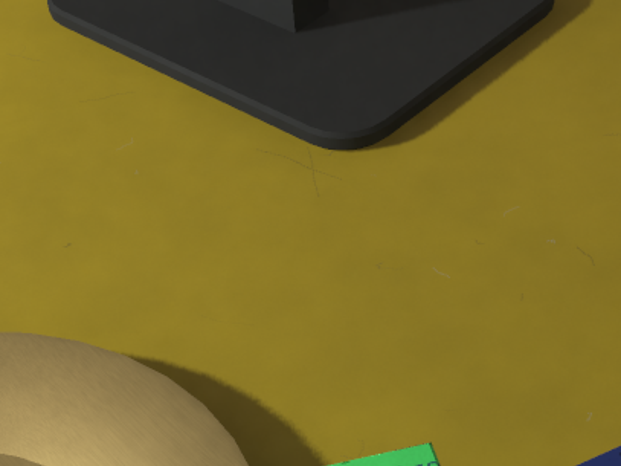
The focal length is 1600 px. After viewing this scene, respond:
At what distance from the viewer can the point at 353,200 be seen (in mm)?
691

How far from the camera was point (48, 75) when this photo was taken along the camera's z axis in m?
0.78

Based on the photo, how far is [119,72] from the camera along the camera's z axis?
78.2cm

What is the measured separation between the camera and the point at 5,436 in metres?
0.59

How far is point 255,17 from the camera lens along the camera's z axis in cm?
79.2

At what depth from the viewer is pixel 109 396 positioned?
59.3 cm

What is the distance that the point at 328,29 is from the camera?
778 millimetres

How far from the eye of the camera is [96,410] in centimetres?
59.0

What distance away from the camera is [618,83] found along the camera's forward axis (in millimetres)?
743
